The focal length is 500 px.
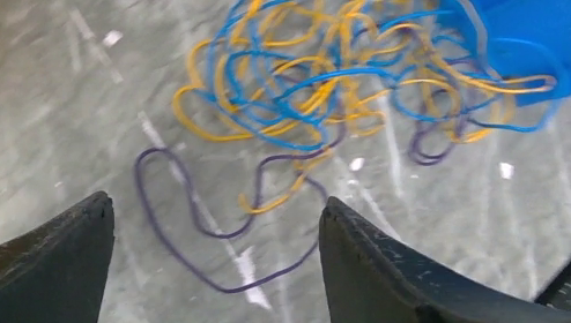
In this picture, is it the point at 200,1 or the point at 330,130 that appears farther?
the point at 330,130

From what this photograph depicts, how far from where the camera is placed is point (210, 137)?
0.799 ft

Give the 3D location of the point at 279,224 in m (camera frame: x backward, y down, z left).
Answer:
(-0.255, 0.032, 0.004)

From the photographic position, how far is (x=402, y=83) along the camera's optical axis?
294 mm

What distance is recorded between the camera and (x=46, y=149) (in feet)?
0.695

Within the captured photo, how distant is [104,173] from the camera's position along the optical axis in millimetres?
221

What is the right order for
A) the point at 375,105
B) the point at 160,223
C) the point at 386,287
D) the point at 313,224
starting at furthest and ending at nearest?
the point at 375,105 → the point at 313,224 → the point at 160,223 → the point at 386,287

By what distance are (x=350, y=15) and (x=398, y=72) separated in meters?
0.043

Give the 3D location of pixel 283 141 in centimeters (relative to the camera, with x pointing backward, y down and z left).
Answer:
(-26.0, -1.1, 0.1)

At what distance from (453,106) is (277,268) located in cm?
14.7

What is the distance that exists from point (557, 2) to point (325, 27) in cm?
11.2

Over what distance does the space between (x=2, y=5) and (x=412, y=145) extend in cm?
22.4

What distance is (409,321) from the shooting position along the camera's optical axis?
7.7 cm

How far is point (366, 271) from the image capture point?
100 mm

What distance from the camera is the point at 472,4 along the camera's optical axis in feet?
0.934

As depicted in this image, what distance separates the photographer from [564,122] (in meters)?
0.347

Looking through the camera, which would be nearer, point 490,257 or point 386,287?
point 386,287

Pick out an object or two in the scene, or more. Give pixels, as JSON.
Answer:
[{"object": "cables", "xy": [338, 51]}]
